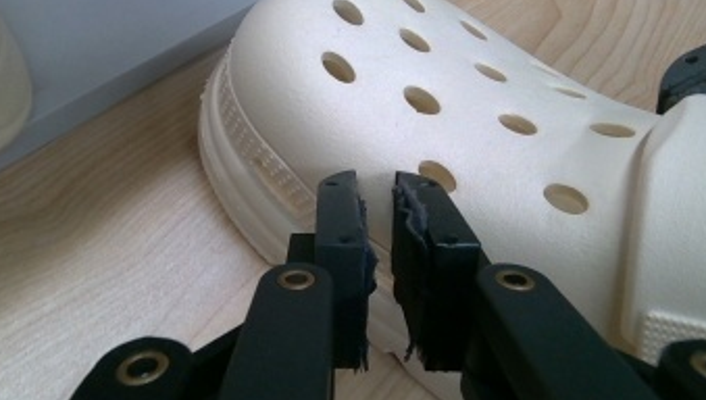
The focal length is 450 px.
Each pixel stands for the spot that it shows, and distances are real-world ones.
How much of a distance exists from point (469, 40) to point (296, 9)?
0.168 feet

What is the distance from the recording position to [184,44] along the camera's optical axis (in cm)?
16.9

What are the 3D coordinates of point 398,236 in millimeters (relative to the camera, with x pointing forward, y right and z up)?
(87, 9, -7)

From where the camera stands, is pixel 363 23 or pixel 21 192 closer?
pixel 363 23

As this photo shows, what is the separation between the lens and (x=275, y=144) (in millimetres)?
102

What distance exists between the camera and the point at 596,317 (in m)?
0.09

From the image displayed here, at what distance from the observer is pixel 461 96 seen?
4.15 inches

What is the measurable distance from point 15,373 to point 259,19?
0.12 meters

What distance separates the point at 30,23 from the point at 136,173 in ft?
0.22

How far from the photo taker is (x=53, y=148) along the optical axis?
0.15 m

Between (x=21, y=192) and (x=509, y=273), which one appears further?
(x=21, y=192)

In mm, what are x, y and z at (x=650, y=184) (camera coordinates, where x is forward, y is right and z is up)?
(94, 60, 3)

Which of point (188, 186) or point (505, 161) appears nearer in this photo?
point (505, 161)

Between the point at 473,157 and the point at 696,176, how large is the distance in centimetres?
4.8

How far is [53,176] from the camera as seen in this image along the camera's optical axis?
14.3cm

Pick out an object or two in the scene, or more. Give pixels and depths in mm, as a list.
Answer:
- clog (473, 88): 109 mm

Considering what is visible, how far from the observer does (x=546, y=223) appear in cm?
8.9

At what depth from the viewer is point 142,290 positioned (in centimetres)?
13.7
